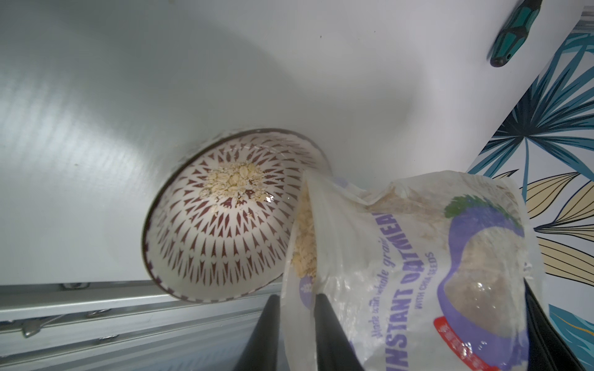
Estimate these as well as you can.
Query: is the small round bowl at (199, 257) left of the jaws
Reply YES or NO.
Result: YES
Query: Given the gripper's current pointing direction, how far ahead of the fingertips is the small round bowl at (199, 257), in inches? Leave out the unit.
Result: 1.6
